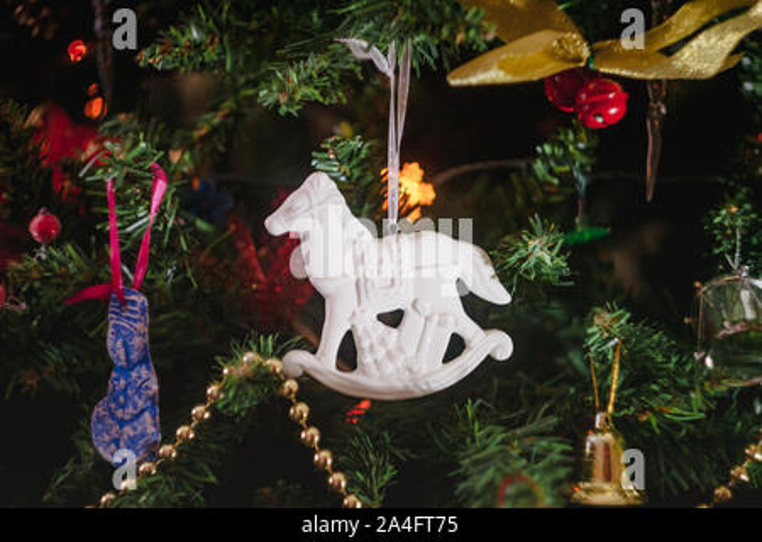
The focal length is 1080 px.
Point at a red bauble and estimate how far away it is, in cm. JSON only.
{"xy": [600, 104], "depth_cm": 43.1}
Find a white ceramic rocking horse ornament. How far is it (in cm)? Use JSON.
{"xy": [385, 290], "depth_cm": 41.9}
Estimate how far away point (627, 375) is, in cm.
44.2
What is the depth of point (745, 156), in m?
0.461
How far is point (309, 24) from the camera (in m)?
0.457
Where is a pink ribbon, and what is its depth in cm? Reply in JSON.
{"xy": [114, 244], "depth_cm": 41.7}
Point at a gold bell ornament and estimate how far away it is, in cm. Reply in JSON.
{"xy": [605, 456], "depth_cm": 40.1}
